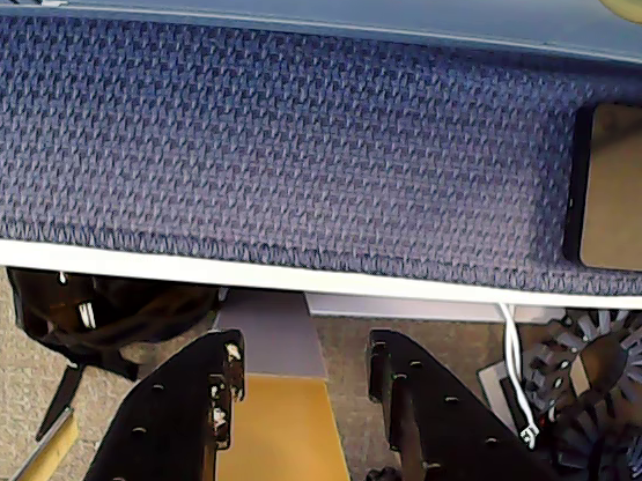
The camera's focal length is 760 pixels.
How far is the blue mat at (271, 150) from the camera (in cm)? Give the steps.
Physical span ≈ 7.1 cm
Edges: (261, 262), (282, 35)
Span in the image = √((282 - 261)² + (262 - 35)²) = 228 px
Depth = focal length × physical span / span in the image = 760 × 7.1 / 228 = 23.7 cm
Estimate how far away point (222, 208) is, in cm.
23.6
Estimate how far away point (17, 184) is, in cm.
23.5
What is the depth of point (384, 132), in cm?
23.3
